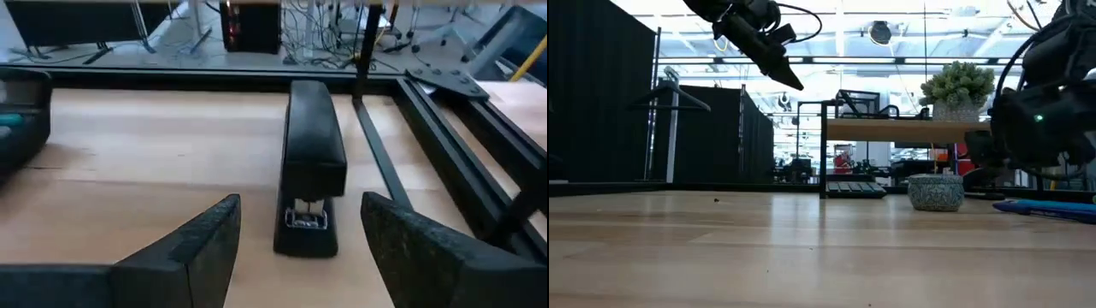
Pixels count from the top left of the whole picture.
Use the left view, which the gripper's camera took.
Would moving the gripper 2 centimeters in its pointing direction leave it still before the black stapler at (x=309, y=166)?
Yes
